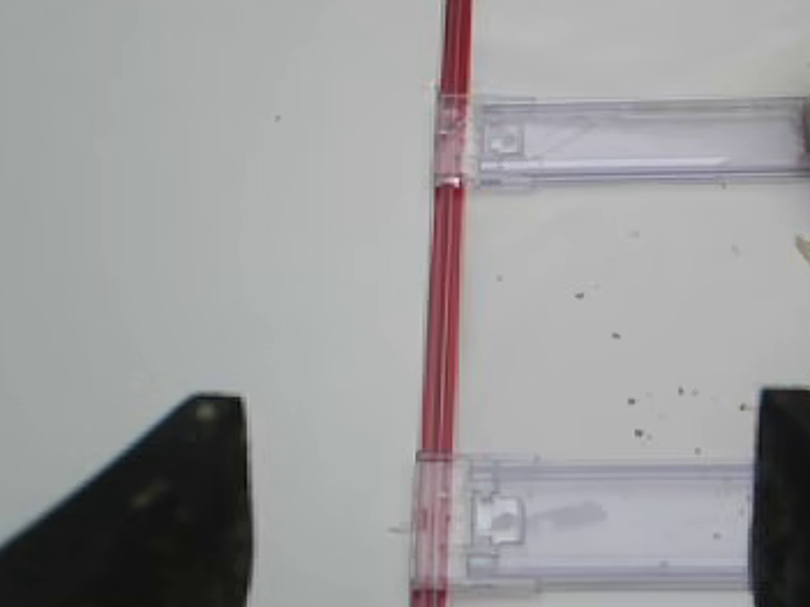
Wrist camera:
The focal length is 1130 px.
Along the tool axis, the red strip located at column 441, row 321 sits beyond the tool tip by 23 centimetres.
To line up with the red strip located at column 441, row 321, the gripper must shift left.
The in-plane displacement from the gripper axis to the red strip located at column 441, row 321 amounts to 2 centimetres left and 10 centimetres down.
